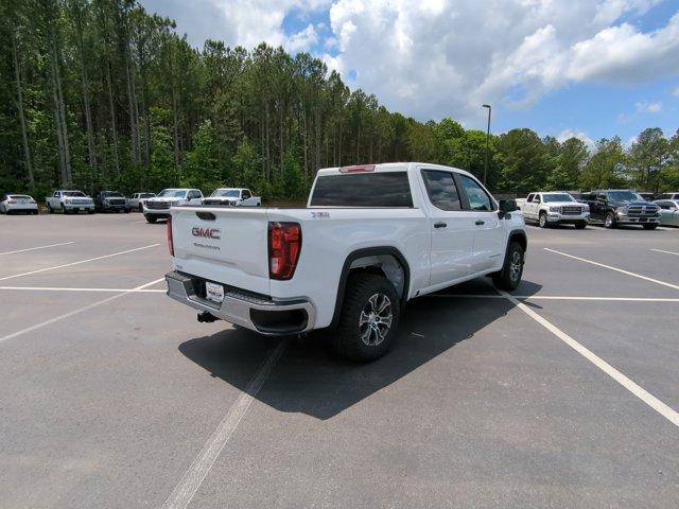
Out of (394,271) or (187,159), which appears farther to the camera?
(187,159)

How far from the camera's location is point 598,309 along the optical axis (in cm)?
597

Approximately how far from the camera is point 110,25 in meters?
38.4

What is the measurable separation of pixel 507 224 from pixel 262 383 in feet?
15.4

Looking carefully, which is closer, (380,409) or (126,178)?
(380,409)

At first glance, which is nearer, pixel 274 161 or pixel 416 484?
pixel 416 484

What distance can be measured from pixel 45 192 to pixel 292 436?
139ft

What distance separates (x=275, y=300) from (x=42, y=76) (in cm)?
4855

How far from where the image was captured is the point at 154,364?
4.04m

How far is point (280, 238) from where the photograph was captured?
3.19 m

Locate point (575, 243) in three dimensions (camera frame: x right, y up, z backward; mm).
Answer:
(8095, 382, -14250)

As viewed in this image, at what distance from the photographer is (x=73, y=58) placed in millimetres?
40250

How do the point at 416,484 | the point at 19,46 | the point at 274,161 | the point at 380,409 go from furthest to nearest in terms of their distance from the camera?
the point at 274,161 → the point at 19,46 → the point at 380,409 → the point at 416,484

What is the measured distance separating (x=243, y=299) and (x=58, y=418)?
158cm

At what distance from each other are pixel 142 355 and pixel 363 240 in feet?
8.37

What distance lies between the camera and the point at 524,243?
7.22 metres

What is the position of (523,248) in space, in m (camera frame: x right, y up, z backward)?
(3.19, 0.10, -7.21)

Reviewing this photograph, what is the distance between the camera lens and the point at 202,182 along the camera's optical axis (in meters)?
42.8

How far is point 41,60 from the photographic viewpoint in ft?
121

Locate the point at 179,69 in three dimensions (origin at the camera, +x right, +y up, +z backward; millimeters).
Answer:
(-16582, 19226, -43156)

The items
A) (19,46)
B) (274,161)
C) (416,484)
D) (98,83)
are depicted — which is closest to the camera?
(416,484)

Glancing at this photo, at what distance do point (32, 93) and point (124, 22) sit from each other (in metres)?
10.6

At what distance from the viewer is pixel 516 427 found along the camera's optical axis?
297cm
